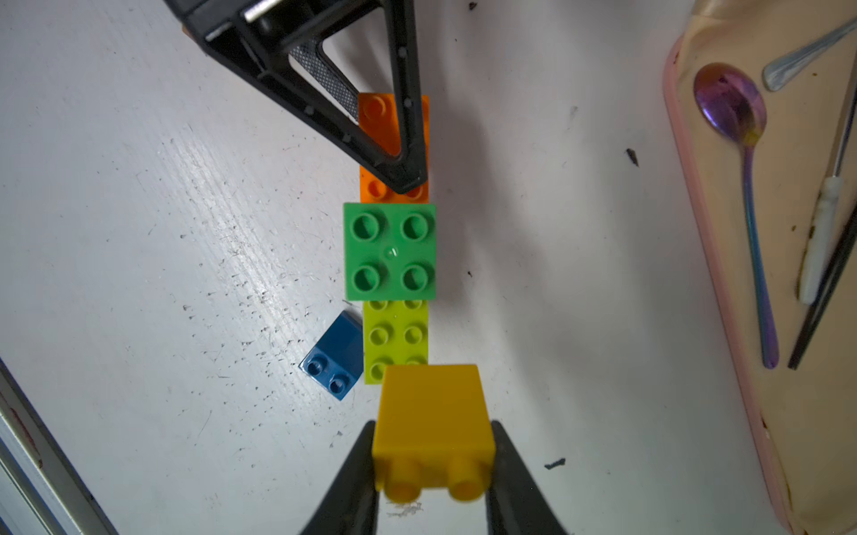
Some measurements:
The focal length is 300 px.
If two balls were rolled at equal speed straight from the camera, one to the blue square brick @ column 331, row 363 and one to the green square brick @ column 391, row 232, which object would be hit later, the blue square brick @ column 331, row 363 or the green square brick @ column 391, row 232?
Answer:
The blue square brick.
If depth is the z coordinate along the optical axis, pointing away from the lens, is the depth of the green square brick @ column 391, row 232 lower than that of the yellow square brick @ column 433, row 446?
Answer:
No.
